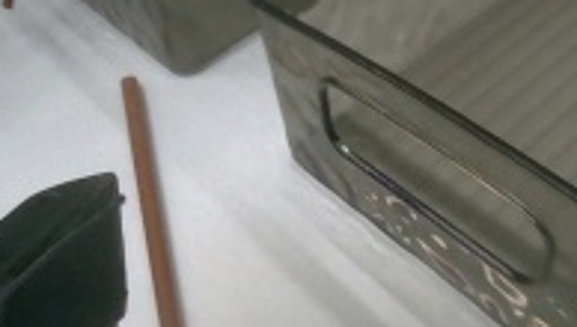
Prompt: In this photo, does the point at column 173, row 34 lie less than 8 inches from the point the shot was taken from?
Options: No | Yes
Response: No

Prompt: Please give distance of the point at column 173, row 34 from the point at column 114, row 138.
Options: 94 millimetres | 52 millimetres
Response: 52 millimetres

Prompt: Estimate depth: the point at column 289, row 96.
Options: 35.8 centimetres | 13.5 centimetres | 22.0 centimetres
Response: 22.0 centimetres

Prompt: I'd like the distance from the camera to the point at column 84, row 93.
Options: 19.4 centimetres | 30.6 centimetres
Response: 30.6 centimetres

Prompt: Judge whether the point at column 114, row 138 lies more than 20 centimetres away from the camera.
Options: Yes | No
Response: Yes

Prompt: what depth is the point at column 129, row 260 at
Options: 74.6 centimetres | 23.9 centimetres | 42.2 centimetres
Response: 23.9 centimetres

